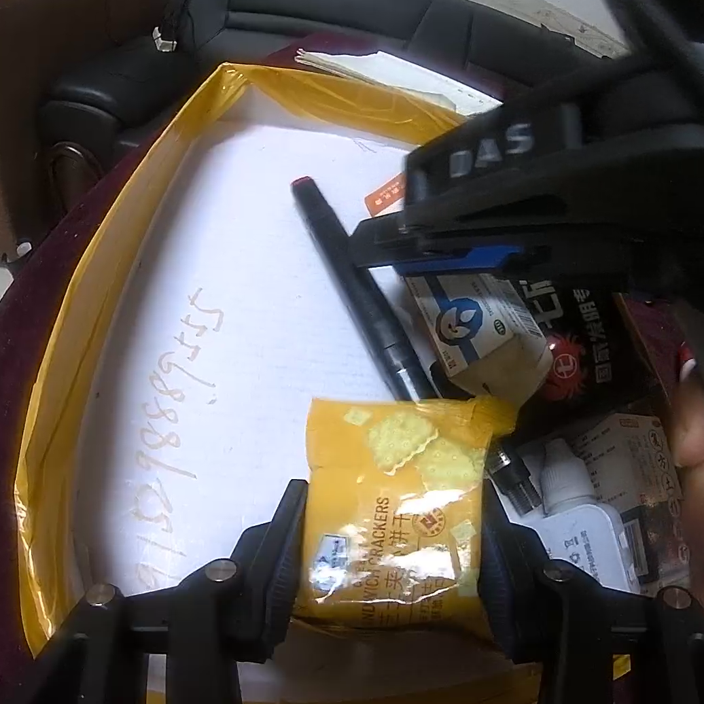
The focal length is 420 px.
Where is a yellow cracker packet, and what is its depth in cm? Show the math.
Location: (393, 515)
Opposite edges: (306, 504), (481, 516)
Size in the image = sqrt((481 - 306)^2 + (516 - 504)^2) = 175 px
Real size: about 4.4 cm
Distance from the camera = focal length * real size / size in the image = 420 * 4.4 / 175 = 10.6 cm
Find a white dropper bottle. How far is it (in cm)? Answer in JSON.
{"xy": [582, 531], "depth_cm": 12.6}
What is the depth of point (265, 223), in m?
0.183
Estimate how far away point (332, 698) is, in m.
0.096
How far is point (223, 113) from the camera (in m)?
0.202
